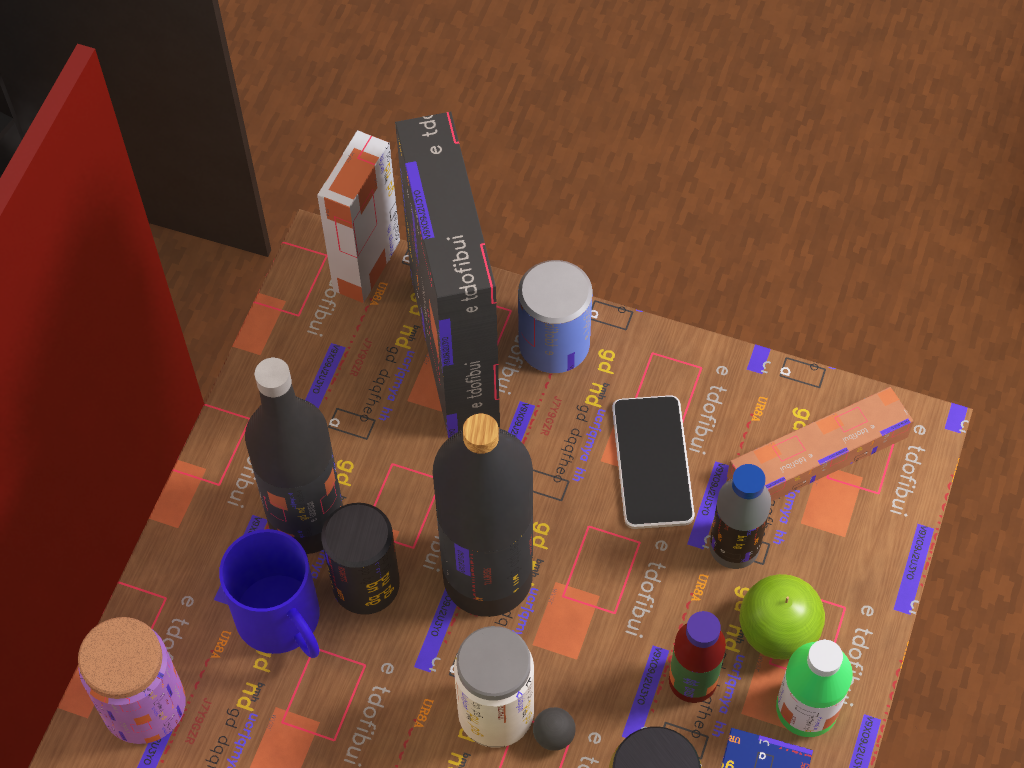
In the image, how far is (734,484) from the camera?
182.9cm

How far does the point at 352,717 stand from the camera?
1.88 metres

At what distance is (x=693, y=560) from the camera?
1.96 m

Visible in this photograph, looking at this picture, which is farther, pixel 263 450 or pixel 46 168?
pixel 46 168

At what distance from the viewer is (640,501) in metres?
1.98

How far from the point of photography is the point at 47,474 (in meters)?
2.26

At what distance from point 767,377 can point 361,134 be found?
1.588 ft

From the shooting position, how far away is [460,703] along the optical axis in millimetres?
1808

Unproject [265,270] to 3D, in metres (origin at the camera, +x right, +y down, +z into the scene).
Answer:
(-0.396, -0.182, 3.201)

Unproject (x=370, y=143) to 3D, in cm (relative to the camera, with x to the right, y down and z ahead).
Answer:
(-14.0, -23.9, 197.7)

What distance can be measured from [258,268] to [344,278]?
1.16 metres

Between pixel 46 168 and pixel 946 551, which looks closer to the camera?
pixel 46 168

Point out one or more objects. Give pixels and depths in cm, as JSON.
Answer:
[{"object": "can", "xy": [554, 316], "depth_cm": 196.4}, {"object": "box", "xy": [449, 269], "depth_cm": 179.5}]

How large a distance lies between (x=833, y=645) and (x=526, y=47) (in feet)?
6.07

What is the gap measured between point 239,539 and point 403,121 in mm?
420

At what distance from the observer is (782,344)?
312.7 centimetres

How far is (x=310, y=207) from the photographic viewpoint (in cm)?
325.8

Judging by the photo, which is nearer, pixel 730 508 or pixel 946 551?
pixel 730 508
